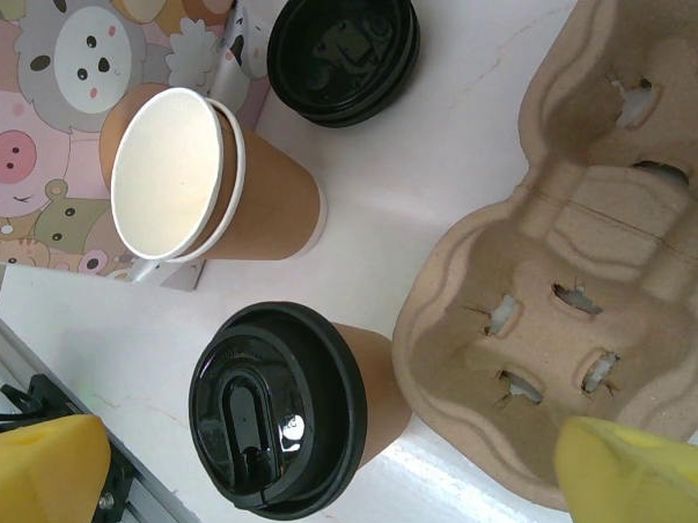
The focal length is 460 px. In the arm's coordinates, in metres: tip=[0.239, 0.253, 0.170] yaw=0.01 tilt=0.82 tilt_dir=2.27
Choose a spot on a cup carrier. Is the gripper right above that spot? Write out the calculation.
Cup carrier: at (535, 289)
Going straight down, the gripper lands at: (498, 386)
Error right in the image ≈ 0.015 m
Error up in the image ≈ 0.044 m
Image right, in the arm's axes = (cos(yaw), sin(yaw)) = (cos(0.01), sin(0.01)) = (1.000, 0.010)
Image up, in the arm's axes = (-sin(yaw), cos(yaw)) = (-0.010, 1.000)
Move = error right × image right + error up × image up = 0.015 × (1.000, 0.010) + 0.044 × (-0.010, 1.000) = (0.015, 0.044) m
Goal = tip + move = (0.239, 0.253) + (0.015, 0.044) = (0.254, 0.297) m
Distance to move = √(0.015² + 0.044²) = 0.046 m
Lined up (within 0.02 m)? 0.046 ≥ 0.02, so no
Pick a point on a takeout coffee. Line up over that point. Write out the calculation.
Takeout coffee: at (283, 405)
Going straight down, the gripper lands at: (498, 386)
Error right in the image ≈ -0.058 m
Error up in the image ≈ -0.004 m
Image right, in the arm's axes = (cos(yaw), sin(yaw)) = (cos(0.01), sin(0.01)) = (1.000, 0.010)
Image up, in the arm's axes = (-sin(yaw), cos(yaw)) = (-0.010, 1.000)
Move = error right × image right + error up × image up = -0.058 × (1.000, 0.010) + (-0.004) × (-0.010, 1.000) = (-0.058, -0.005) m
Goal = tip + move = (0.239, 0.253) + (-0.058, -0.005) = (0.181, 0.248) m
Distance to move = √((-0.058)² + (-0.005)²) = 0.058 m
Already lined up (within 0.02 m)? 0.058 ≥ 0.02, so no
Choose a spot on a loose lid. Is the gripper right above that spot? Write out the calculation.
Loose lid: at (346, 52)
Going straight down, the gripper lands at: (498, 386)
Error right in the image ≈ -0.079 m
Error up in the image ≈ 0.192 m
Image right, in the arm's axes = (cos(yaw), sin(yaw)) = (cos(0.01), sin(0.01)) = (1.000, 0.010)
Image up, in the arm's axes = (-sin(yaw), cos(yaw)) = (-0.010, 1.000)
Move = error right × image right + error up × image up = -0.079 × (1.000, 0.010) + 0.192 × (-0.010, 1.000) = (-0.081, 0.191) m
Goal = tip + move = (0.239, 0.253) + (-0.081, 0.191) = (0.158, 0.444) m
Distance to move = √((-0.081)² + 0.191²) = 0.207 m
Lined up (within 0.02 m)? 0.207 ≥ 0.02, so no
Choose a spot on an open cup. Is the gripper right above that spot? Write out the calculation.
Open cup: at (170, 174)
Going straight down, the gripper lands at: (498, 386)
Error right in the image ≈ -0.133 m
Error up in the image ≈ 0.101 m
Image right, in the arm's axes = (cos(yaw), sin(yaw)) = (cos(0.01), sin(0.01)) = (1.000, 0.010)
Image up, in the arm's axes = (-sin(yaw), cos(yaw)) = (-0.010, 1.000)
Move = error right × image right + error up × image up = -0.133 × (1.000, 0.010) + 0.101 × (-0.010, 1.000) = (-0.134, 0.100) m
Goal = tip + move = (0.239, 0.253) + (-0.134, 0.100) = (0.105, 0.353) m
Distance to move = √((-0.134)² + 0.100²) = 0.167 m
Lined up (within 0.02 m)? 0.167 ≥ 0.02, so no
